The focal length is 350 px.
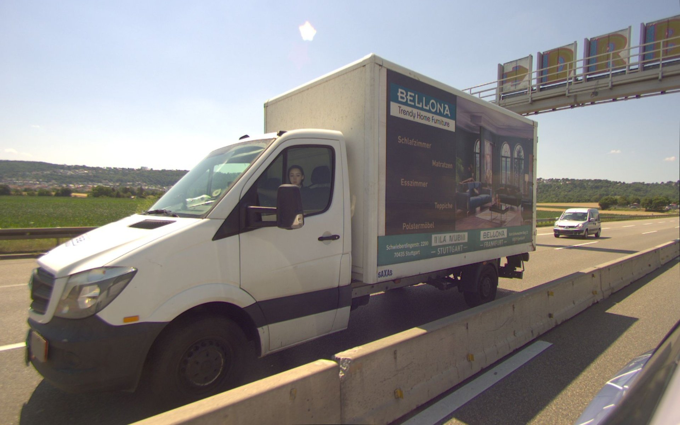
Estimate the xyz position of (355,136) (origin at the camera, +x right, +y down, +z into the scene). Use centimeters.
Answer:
(22, -73, 373)

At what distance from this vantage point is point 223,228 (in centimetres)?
298

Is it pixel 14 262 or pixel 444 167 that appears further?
pixel 14 262

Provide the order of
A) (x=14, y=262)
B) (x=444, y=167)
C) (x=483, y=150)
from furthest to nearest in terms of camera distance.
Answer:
1. (x=14, y=262)
2. (x=483, y=150)
3. (x=444, y=167)

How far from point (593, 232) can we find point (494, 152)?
20.0 m

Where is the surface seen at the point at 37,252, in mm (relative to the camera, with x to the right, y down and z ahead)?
(-8355, 1189, 9848)

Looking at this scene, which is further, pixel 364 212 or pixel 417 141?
pixel 417 141

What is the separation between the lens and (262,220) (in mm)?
2988

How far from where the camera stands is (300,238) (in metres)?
3.14

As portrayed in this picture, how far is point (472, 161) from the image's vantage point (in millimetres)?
4737

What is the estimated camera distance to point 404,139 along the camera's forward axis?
382 centimetres

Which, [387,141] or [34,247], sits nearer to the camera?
[387,141]

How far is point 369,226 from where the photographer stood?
3692 mm

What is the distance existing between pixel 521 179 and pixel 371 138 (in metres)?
3.28

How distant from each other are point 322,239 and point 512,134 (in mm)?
3949

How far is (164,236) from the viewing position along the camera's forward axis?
3.22m

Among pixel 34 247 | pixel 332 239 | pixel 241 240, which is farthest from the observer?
pixel 34 247

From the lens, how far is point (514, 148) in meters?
5.58

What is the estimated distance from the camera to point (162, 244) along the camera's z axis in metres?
3.06

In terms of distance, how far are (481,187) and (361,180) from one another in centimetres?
210

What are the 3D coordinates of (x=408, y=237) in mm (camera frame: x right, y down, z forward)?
(806, 310, 3871)

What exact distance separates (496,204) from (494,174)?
433mm

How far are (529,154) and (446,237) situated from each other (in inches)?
110
